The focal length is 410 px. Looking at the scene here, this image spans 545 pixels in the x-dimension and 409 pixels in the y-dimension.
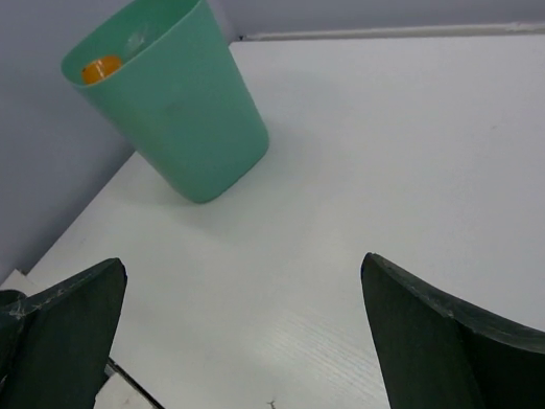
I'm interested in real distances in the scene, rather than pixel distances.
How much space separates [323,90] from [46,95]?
1.642 feet

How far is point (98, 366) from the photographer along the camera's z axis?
0.400 feet

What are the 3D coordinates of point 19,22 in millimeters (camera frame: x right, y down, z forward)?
(-426, -306, 677)

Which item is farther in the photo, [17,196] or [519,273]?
[17,196]

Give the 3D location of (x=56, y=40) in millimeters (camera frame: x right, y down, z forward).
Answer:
(-388, -295, 727)

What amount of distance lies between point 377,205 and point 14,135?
2.067 ft

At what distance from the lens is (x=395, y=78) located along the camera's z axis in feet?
2.210

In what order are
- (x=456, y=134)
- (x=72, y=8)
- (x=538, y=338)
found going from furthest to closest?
1. (x=72, y=8)
2. (x=456, y=134)
3. (x=538, y=338)

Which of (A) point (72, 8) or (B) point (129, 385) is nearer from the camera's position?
(B) point (129, 385)

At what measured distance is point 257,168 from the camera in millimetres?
668

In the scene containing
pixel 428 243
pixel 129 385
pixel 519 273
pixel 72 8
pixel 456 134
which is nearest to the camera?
pixel 519 273

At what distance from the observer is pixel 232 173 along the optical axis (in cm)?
64.9

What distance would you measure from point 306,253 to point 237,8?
0.692 m

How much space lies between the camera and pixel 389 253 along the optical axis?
0.483 m

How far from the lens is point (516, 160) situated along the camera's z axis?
1.622 ft

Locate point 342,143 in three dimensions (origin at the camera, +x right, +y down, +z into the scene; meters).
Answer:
(0.105, -0.091, 0.627)

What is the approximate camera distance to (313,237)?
540 mm

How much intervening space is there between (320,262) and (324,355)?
11.7cm

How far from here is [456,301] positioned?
99 mm

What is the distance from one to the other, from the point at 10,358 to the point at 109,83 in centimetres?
45.8

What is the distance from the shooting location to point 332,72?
0.754 metres

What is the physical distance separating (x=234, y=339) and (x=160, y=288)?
0.158m

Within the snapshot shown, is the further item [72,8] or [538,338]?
[72,8]
